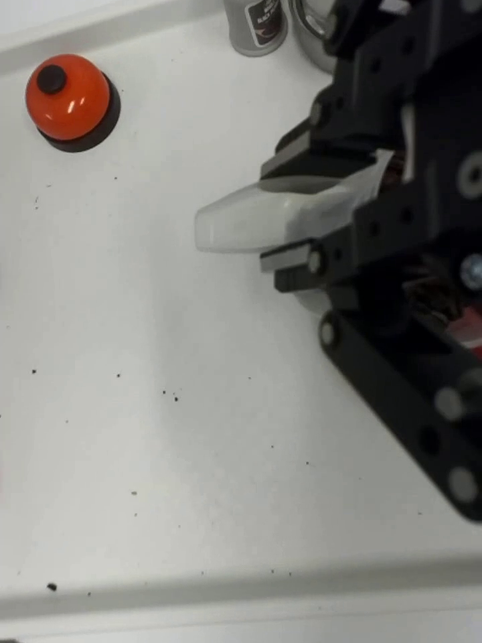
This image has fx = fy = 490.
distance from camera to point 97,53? 40.0 cm
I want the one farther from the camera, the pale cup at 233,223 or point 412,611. point 412,611
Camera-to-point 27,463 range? 36.5 cm
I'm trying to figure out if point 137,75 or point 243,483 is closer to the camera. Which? point 243,483
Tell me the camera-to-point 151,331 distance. 36.0 cm
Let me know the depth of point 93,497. 35.3 cm
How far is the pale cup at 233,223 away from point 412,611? 27.3 cm
